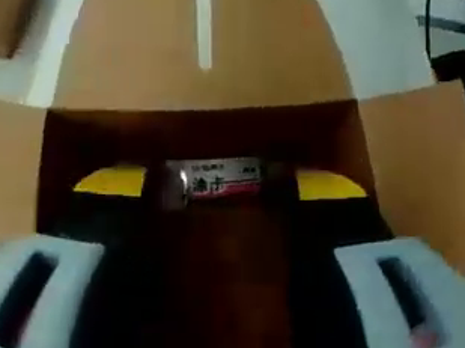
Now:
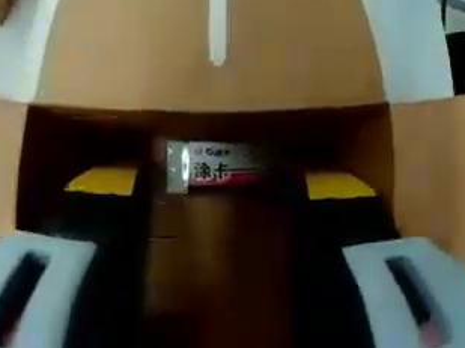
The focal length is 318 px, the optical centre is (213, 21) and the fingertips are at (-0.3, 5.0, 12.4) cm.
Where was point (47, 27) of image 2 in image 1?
[62, 49]
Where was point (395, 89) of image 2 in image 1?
[361, 88]
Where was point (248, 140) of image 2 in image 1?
[237, 149]
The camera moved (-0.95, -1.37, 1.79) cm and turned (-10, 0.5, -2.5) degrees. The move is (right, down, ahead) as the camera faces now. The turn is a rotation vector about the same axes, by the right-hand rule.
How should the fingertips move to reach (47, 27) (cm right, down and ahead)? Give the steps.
Same point in image 1: (62, 49)
Lens distortion: too large to triangulate
Depth ≈ 15.9 cm
Right of the camera ≈ -9.2 cm
Down from the camera ≈ 0.3 cm
From the fingertips = (right, down, depth) − fingertips = (-9.2, 0.3, 15.9) − (-0.3, 5.0, 12.4) = (-8.9, -4.7, 3.5) cm
Would the fingertips close on that exact spot? no
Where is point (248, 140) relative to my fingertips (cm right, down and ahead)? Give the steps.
Same point in image 1: (237, 149)
Lens distortion: small
Corrected for the turn = (237, 149) rotated by (10, -0.5, 2.5) degrees = (229, 89)
Parallax in y = 89 − 140 = -51 px
Pixels from centre = 89 − 21 = 68 px
Depth = (focal length × move down − pixels from centre × move ahead) ÷ parallax = (318 × (-1.37) − 68 × 1.79) ÷ (-51) = (-435.66 − 121.72) ÷ (-51) = -557.38 ÷ (-51) = 10.9 cm
Right of the camera ≈ 1.3 cm
Down from the camera ≈ 4.3 cm
From the fingertips = (right, down, depth) − fingertips = (1.3, 4.3, 10.9) − (-0.3, 5.0, 12.4) = (1.6, -0.7, -1.5) cm
Would the fingertips close on that exact spot? yes
